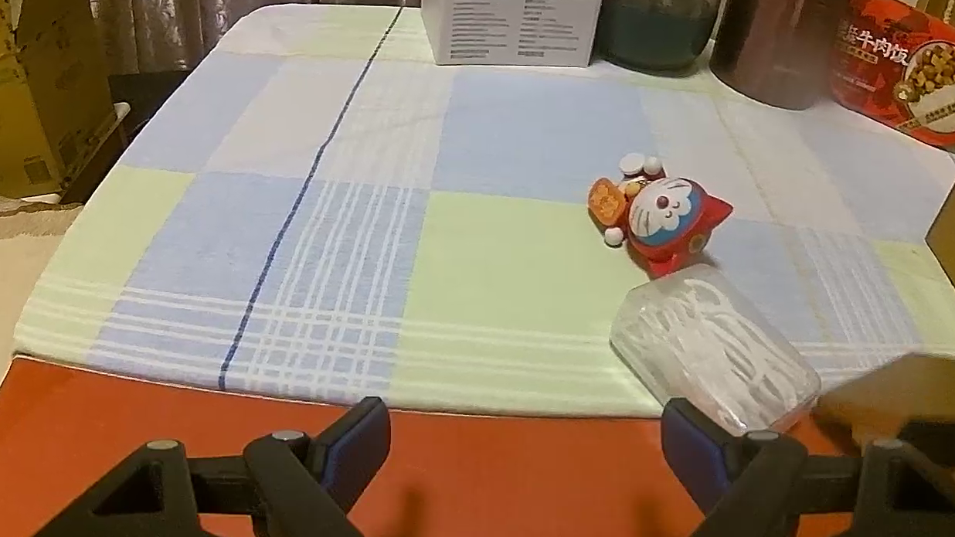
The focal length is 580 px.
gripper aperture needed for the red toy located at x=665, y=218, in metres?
The span of the red toy located at x=665, y=218 from edge to edge is 0.043 metres.
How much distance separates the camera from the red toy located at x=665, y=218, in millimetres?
The estimated depth of the red toy located at x=665, y=218 from the camera is 278 millimetres.
